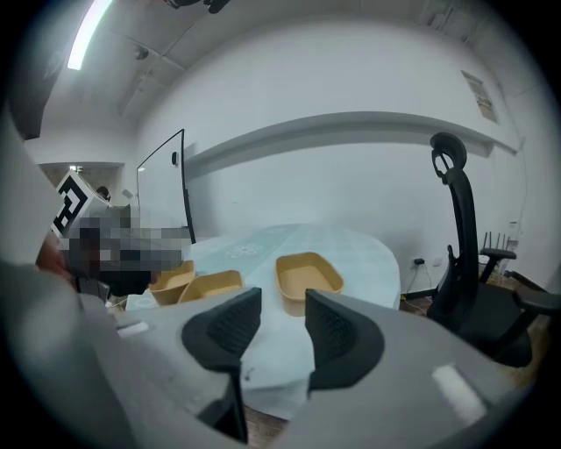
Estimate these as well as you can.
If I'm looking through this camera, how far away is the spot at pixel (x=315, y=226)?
I'd estimate 0.89 m.
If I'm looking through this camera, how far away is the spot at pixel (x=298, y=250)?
I'd estimate 0.50 m.
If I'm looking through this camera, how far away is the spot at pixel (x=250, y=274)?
I'd estimate 0.35 m.
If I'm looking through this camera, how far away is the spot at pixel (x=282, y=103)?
I'd estimate 0.74 m.
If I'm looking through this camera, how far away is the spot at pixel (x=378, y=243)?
I'd estimate 0.45 m.
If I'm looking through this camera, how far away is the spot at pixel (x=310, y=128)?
I'd estimate 0.86 m.
